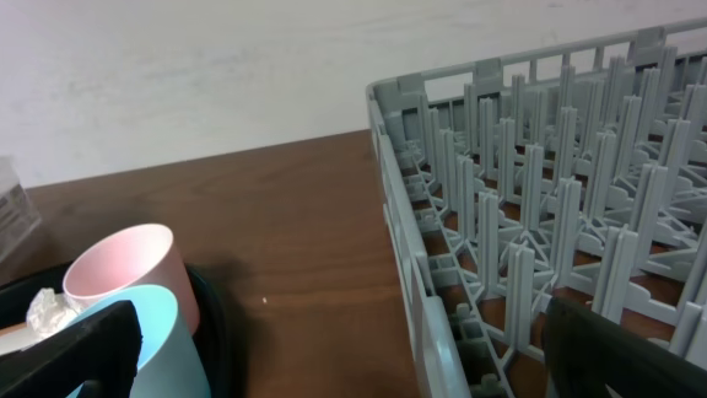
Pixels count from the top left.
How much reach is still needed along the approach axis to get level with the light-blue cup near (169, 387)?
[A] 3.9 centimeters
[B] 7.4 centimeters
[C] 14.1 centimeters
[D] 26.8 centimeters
B
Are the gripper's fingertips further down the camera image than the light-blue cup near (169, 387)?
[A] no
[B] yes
A
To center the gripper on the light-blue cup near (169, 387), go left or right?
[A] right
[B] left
B
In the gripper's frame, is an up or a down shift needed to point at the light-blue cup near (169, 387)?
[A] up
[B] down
B
